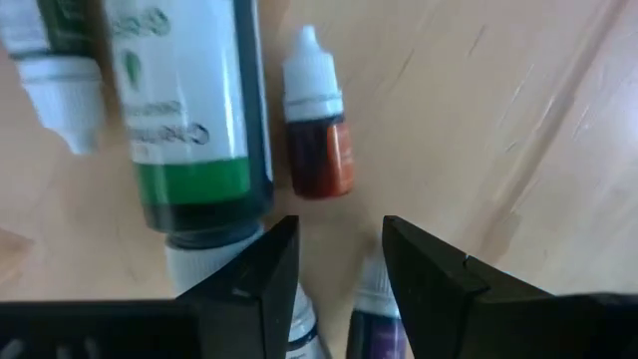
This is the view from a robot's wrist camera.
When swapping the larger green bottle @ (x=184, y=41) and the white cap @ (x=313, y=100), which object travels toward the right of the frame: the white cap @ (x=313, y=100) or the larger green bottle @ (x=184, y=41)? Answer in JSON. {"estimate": "the larger green bottle"}
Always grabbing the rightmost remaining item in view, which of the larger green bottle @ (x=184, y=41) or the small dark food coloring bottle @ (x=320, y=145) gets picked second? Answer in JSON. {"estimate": "the larger green bottle"}
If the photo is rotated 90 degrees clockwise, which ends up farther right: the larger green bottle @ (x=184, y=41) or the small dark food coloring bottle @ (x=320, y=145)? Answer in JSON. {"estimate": "the larger green bottle"}
